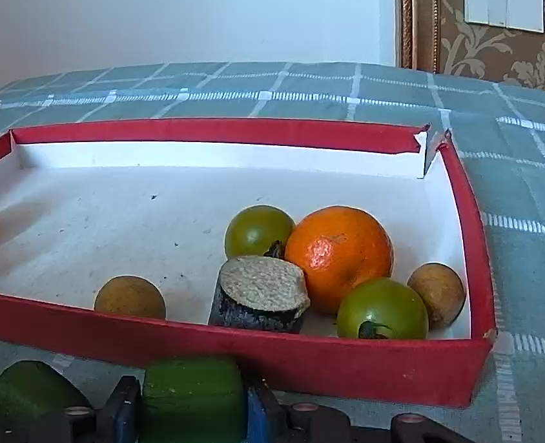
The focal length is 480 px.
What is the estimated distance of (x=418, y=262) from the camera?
23.3 centimetres

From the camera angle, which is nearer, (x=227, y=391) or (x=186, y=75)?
(x=227, y=391)

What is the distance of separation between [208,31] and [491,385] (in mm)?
809

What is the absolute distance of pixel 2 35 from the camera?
793 millimetres

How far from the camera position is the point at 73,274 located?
228 millimetres

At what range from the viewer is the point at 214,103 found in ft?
1.57

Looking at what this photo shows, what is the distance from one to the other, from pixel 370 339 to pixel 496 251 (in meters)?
0.12

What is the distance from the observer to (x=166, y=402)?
119 millimetres

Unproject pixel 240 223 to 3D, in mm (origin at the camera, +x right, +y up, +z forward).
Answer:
(-14, -1, 214)

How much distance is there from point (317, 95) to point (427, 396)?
1.234 ft

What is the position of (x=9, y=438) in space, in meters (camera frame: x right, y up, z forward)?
(-0.049, -0.041, 0.075)

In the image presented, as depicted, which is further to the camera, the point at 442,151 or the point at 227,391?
the point at 442,151

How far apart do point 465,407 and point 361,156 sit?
0.613ft

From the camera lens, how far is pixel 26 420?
4.60 inches

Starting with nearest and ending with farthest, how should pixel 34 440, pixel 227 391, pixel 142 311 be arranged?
pixel 34 440, pixel 227 391, pixel 142 311

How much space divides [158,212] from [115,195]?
40mm

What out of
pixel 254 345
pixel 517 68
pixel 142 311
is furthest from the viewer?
pixel 517 68

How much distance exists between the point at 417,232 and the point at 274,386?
0.432 feet

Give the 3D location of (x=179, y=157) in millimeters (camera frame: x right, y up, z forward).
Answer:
(-63, 45, 327)

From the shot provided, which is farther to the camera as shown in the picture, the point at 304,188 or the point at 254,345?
the point at 304,188

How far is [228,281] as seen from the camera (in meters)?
0.17

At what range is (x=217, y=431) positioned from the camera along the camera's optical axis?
4.88 inches

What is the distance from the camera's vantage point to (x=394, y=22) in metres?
0.77
